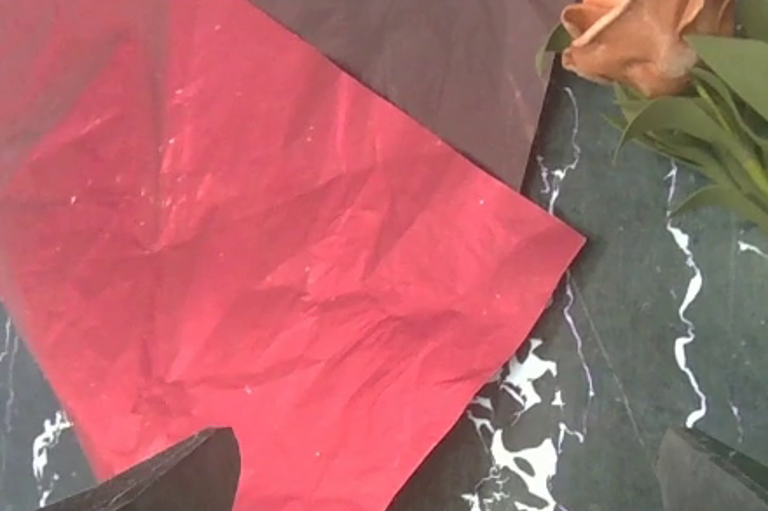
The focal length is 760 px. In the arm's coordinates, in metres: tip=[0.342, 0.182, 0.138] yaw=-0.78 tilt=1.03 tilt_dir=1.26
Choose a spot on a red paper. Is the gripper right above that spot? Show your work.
Red paper: at (273, 276)
Going straight down, the gripper lands at: (653, 400)
Gap right in the picture ≈ -0.162 m
Gap up in the picture ≈ 0.048 m
Picture right, in the arm's axes = (cos(yaw), sin(yaw)) = (cos(-0.78), sin(-0.78)) = (0.711, -0.703)
Picture up, in the arm's axes = (-sin(yaw), cos(yaw)) = (0.703, 0.711)
Move = gap right × picture right + gap up × picture up = -0.162 × (0.711, -0.703) + 0.048 × (0.703, 0.711) = (-0.081, 0.148) m
Target = tip + move = (0.342, 0.182) + (-0.081, 0.148) = (0.261, 0.330) m
Distance to move = √((-0.081)² + 0.148²) = 0.169 m
Lined up (within 0.02 m)? 0.169 ≥ 0.02, so no
